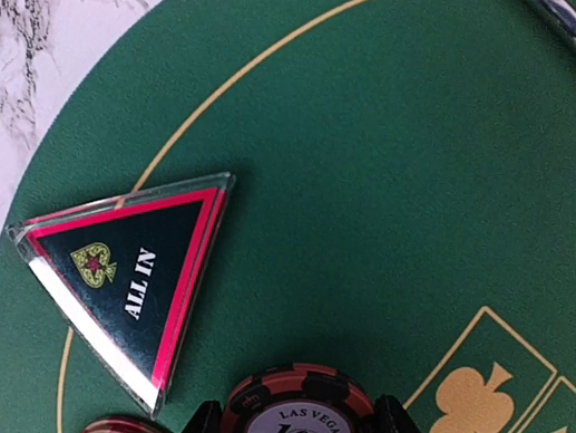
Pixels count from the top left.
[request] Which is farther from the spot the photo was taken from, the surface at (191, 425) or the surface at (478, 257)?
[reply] I think the surface at (478, 257).
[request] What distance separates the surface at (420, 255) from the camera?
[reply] Close to 10.1cm.
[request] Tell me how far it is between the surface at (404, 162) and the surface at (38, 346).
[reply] It comes to 12.4cm.
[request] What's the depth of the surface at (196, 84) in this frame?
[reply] 10.1cm.
